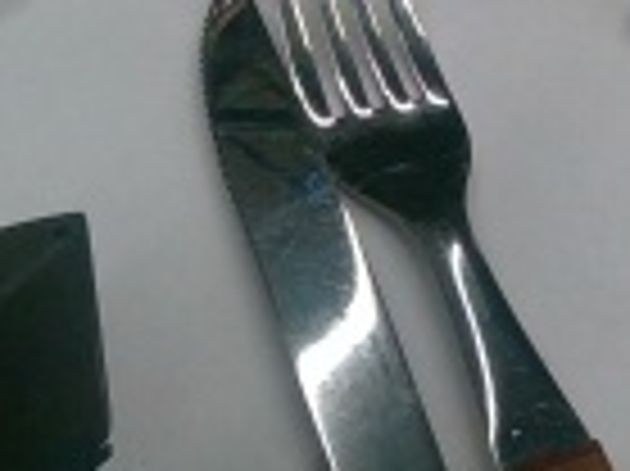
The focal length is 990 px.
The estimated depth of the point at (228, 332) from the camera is 14.3 centimeters.
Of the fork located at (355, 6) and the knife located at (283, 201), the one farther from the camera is the fork.
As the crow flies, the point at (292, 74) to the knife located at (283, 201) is 2.8 centimeters.
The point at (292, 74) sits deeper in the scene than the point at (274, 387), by 2.8 centimeters.
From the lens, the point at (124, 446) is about 13.4 centimeters away.
